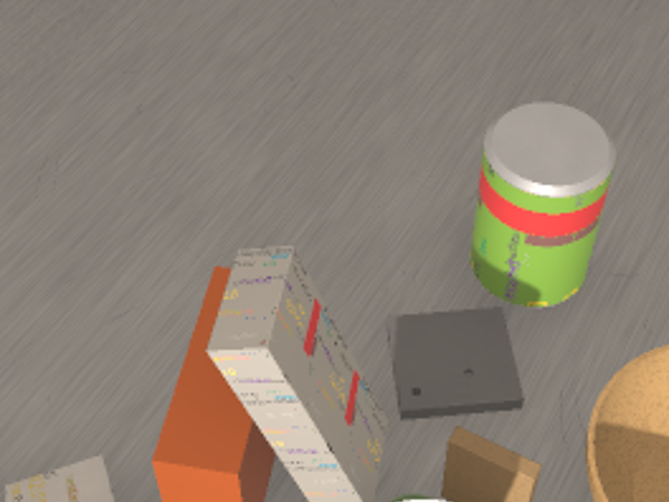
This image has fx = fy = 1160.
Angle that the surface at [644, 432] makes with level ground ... 34 deg
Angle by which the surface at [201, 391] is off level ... 0 deg
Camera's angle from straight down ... 39 deg
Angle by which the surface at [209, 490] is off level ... 90 deg
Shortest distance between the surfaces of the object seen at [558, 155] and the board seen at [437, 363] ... 0.9 cm
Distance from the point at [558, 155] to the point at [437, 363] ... 13.9 cm
